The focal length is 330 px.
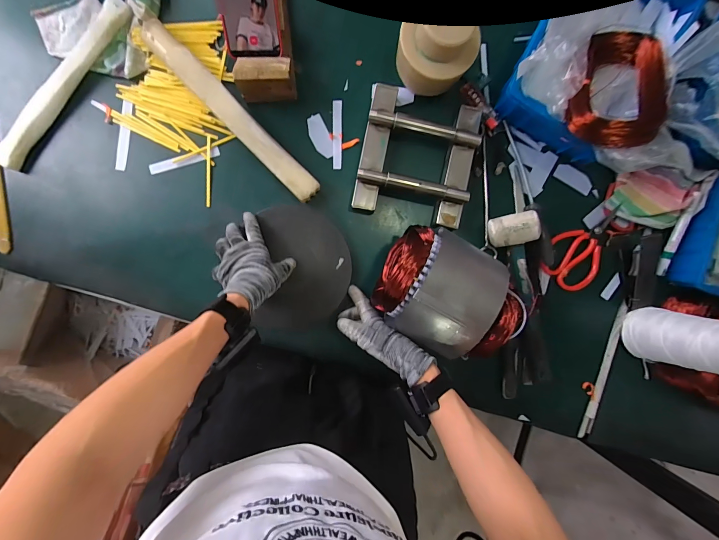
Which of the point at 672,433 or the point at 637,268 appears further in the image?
the point at 672,433

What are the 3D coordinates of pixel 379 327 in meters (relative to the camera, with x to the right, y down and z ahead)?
(0.027, 0.080, 0.460)

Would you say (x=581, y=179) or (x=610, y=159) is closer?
(x=610, y=159)

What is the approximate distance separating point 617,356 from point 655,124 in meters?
0.366

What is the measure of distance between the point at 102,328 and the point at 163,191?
753 mm

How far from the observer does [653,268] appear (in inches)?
21.04

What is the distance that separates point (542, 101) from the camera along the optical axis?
1.543 ft

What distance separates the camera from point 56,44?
1.661 feet

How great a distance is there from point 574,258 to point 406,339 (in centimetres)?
33.0

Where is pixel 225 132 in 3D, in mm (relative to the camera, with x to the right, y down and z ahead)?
(-211, -217, 526)

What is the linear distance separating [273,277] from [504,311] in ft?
0.991

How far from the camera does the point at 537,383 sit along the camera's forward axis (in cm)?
56.4

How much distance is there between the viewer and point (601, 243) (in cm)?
55.5

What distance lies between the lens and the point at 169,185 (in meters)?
0.519

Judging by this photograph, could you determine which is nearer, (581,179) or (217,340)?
(217,340)

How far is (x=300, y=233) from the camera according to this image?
1.712ft

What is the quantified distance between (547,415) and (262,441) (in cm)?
47.4

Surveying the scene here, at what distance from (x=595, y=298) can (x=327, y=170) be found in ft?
1.626

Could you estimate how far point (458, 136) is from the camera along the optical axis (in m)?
0.513

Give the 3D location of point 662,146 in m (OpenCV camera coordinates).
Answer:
(0.405, -0.164, 0.445)

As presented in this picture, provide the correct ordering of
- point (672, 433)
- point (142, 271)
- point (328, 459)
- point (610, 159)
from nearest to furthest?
point (328, 459)
point (610, 159)
point (142, 271)
point (672, 433)

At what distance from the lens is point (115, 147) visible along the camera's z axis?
51.3cm

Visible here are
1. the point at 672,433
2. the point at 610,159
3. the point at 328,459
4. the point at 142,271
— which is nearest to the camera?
the point at 328,459
